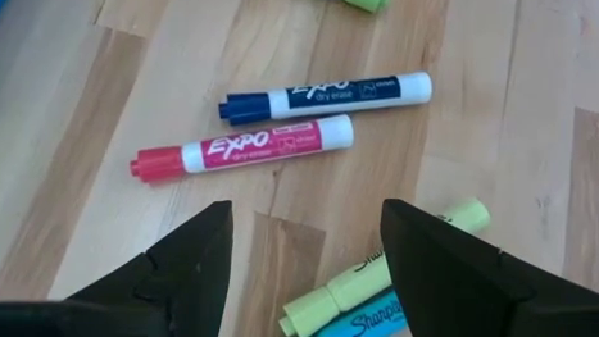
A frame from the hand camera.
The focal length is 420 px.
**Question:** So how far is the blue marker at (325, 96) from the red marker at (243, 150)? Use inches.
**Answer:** roughly 2.2 in

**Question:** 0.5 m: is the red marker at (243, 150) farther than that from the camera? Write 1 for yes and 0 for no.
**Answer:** 0

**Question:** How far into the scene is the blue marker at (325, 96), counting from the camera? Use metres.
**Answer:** roughly 0.231 m

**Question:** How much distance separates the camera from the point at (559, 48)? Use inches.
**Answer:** roughly 10.8 in

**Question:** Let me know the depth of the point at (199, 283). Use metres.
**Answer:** roughly 0.074 m

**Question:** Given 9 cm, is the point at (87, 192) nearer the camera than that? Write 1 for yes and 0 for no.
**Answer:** 0

